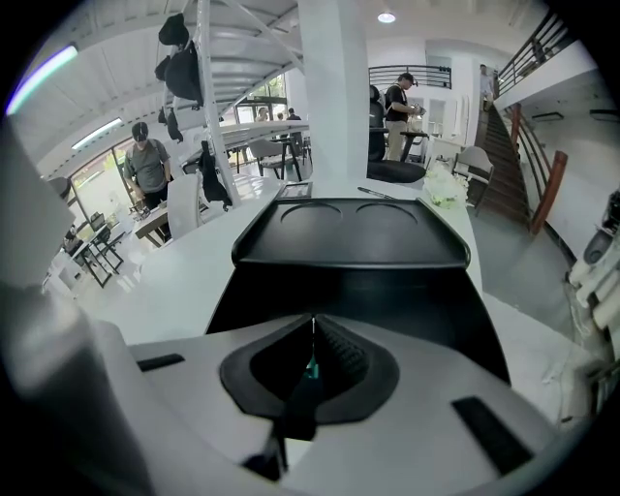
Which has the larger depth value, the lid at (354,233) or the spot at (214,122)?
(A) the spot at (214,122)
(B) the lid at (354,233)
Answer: (A)
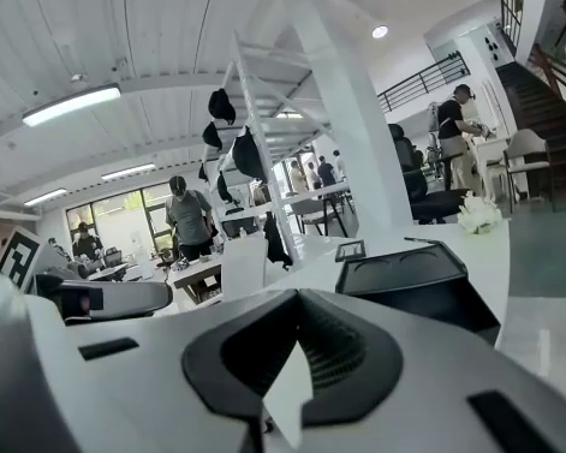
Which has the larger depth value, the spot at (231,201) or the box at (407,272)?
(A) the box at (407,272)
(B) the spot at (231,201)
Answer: (B)
